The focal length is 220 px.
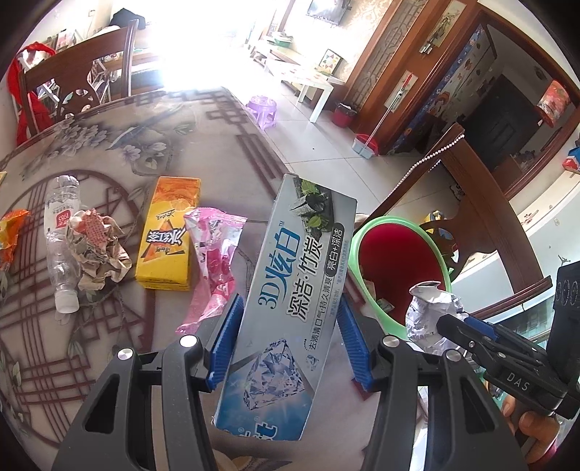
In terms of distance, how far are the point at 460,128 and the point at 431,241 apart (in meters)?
0.274

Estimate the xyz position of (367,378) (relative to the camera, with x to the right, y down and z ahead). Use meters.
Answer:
(0.028, 0.049, 0.067)

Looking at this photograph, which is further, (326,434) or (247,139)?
(247,139)

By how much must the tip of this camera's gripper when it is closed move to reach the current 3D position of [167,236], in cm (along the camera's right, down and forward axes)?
(-12.4, -4.3, 7.1)

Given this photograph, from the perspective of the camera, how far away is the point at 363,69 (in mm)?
1708

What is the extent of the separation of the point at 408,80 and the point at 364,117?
64.9 cm

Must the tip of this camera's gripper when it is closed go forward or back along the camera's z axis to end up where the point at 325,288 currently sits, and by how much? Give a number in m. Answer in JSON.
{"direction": "back", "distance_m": 0.020}

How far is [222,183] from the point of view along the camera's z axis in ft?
0.995

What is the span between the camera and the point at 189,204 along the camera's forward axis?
0.230m

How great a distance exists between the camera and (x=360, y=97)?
6.272 feet

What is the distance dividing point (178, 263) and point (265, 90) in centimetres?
260.9

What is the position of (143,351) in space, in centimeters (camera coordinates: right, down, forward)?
(-15.0, 10.9, 17.1)

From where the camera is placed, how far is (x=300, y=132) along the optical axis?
1790 millimetres

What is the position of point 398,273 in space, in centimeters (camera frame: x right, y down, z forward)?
(26.0, 7.0, 48.9)

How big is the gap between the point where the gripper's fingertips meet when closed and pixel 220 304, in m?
0.076

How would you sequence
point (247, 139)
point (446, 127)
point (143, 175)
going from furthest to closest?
point (446, 127) → point (247, 139) → point (143, 175)

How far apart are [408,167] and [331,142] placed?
1.022m

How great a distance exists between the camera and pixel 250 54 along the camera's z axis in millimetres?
2732

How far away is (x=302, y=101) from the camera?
7.112 ft

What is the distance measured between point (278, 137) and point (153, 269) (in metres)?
1.715

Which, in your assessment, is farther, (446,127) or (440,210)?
(446,127)

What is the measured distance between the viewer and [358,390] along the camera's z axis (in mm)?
215

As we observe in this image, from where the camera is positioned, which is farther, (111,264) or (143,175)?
(143,175)

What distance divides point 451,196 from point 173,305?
316.2cm

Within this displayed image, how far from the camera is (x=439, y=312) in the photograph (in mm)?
146

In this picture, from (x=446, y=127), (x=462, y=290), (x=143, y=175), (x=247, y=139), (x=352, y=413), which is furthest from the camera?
(x=446, y=127)

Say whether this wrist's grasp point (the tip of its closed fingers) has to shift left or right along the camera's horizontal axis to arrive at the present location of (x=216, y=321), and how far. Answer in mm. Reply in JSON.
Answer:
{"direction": "left", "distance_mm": 32}
